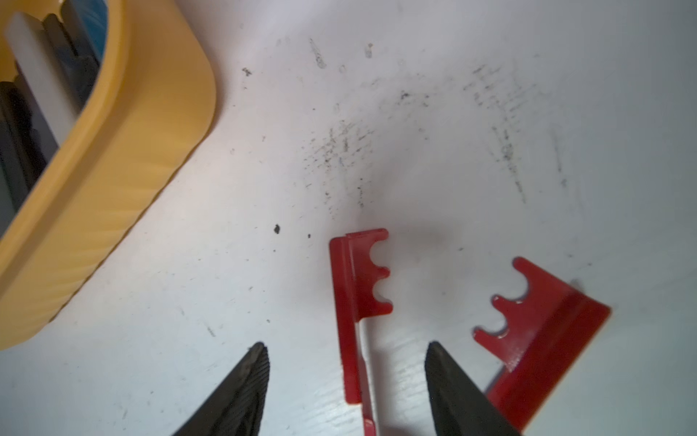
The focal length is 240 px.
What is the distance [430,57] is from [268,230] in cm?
13.5

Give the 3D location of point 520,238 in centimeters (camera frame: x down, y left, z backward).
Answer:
(1.0, -8.3, -11.7)

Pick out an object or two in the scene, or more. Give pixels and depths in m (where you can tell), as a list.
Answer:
- red pliers (354, 302)
- white table (452, 113): 0.127 m

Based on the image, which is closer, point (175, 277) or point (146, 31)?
point (146, 31)

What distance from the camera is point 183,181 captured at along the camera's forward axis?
0.618 ft

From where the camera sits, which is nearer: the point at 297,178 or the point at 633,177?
the point at 633,177

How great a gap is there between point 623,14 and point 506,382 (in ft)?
0.53

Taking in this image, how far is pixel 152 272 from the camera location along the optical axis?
0.651 ft

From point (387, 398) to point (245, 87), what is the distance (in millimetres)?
204

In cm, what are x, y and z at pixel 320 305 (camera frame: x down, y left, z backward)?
(5.1, 1.6, -15.0)

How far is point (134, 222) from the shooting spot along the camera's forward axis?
0.20m

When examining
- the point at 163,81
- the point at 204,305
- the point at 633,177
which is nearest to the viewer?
the point at 633,177

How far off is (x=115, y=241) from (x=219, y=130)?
123 millimetres

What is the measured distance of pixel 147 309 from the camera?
0.656 ft

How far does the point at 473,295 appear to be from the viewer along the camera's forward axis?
123 millimetres

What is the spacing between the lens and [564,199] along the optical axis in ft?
0.36

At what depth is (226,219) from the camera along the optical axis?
0.17 metres

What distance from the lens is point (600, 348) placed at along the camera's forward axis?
0.11 m
